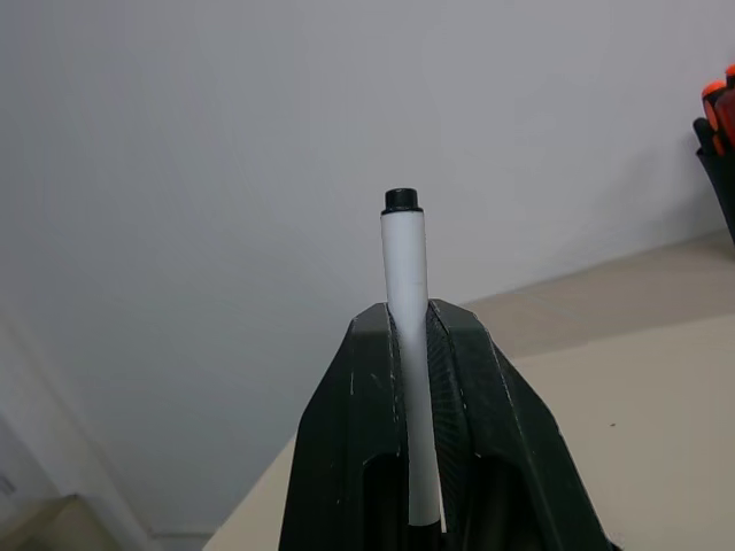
What's the depth to the surface at (107, 132)?
(A) 779 mm
(B) 1503 mm
A
Identify the one closer to the camera: the white marker seen at (404, 299) or the surface at (360, 408).
(A) the surface at (360, 408)
(B) the white marker seen at (404, 299)
A
Camera-to-surface at (121, 119) range?
(A) 386 mm
(B) 543 mm
(C) 765 mm
C
If I'm looking through this camera, how far away is the surface at (85, 105)?
(A) 517 mm
(B) 776 mm
B
From the camera, how far is the surface at (59, 57)?
(A) 1458 mm
(B) 764 mm
(C) 2783 mm
(D) 5311 mm
B
